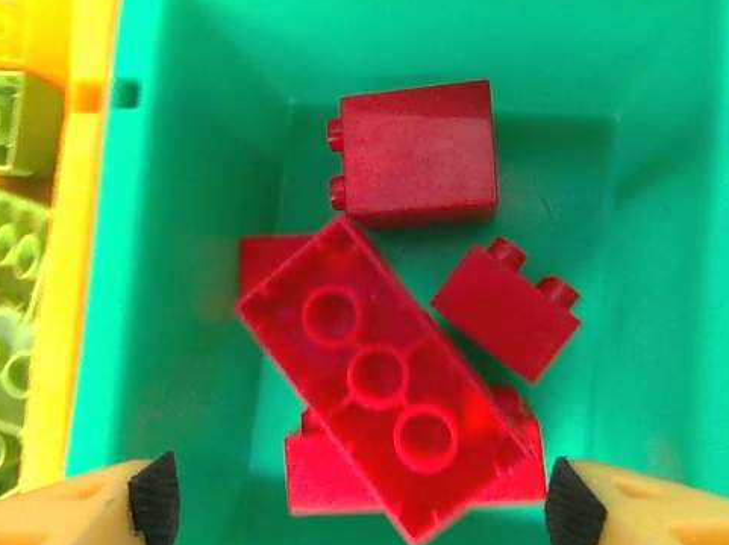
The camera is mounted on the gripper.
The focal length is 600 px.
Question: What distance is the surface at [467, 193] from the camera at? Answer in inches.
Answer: About 5.8 in from the camera.

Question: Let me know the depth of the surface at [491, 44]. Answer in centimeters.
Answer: Its depth is about 13.2 cm.

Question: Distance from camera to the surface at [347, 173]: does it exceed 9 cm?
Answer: yes

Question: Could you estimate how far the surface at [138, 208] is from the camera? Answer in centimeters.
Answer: Roughly 11.4 cm.

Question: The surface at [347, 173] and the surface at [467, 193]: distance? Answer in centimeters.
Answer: Somewhere around 3.1 cm.

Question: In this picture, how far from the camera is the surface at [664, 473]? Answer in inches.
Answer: Its depth is about 4.4 in.

